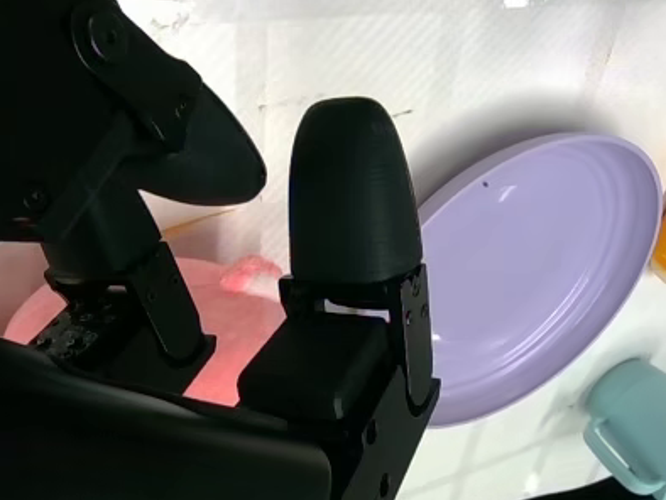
d(pixel (318, 21), the plate at pixel (562, 254)): 8.5 in
distance from camera to pixel (545, 151): 13.2 in
estimated depth of pixel (426, 34): 11.0 in
nearest pick (the plate at pixel (562, 254), pixel (318, 21)): Pixel (318, 21)
which farther pixel (617, 7) vs pixel (555, 445): Pixel (555, 445)
depth to pixel (320, 81): 10.6 in
pixel (294, 0) depth value: 9.7 in
